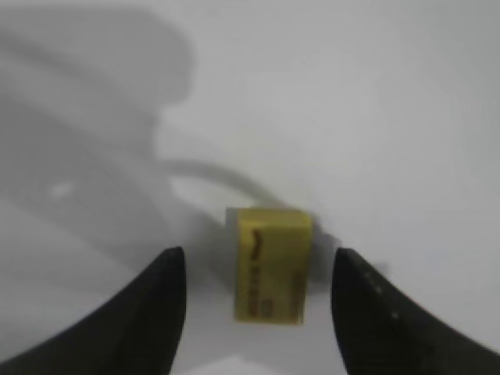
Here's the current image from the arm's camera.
The span of the eraser seen at (271,262) along its longest direction is 0.03 meters.
In reality, the eraser seen at (271,262) is 0.02 meters wide.
The range from the camera to the eraser seen at (271,262) is 0.11 meters.
